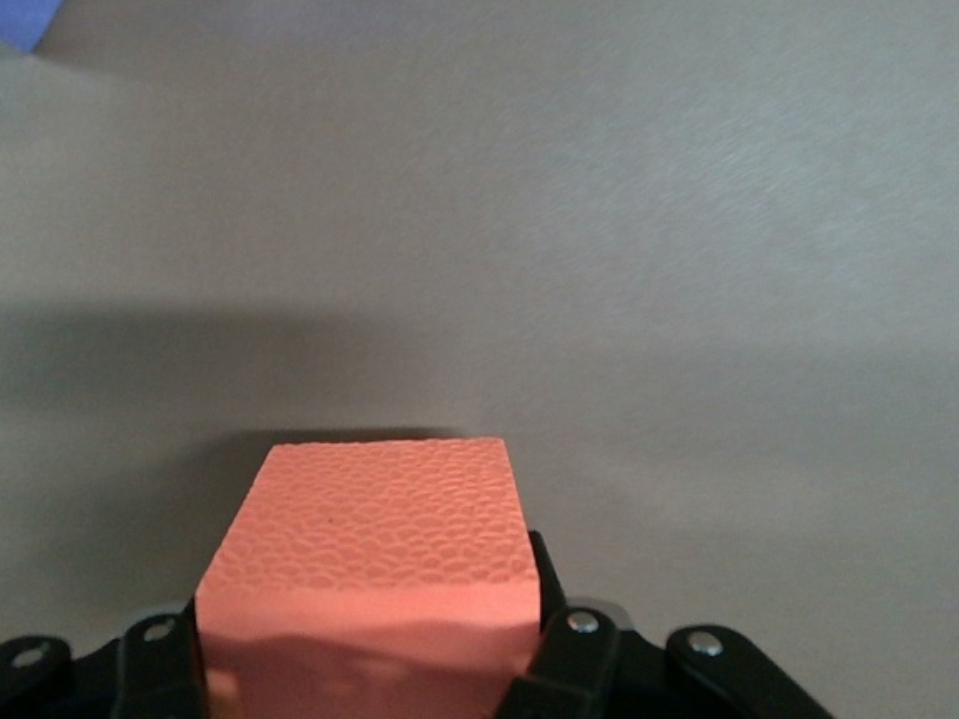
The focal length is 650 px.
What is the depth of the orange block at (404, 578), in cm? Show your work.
True span ~ 6.0 cm
Endpoints: (203, 578), (537, 578)
Apparent span = 537 - 203 = 334 px
Depth = focal length * true span / apparent span = 650 * 6.0 / 334 = 11.7 cm
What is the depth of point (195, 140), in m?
0.18
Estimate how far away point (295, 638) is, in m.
0.11
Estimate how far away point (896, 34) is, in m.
0.18
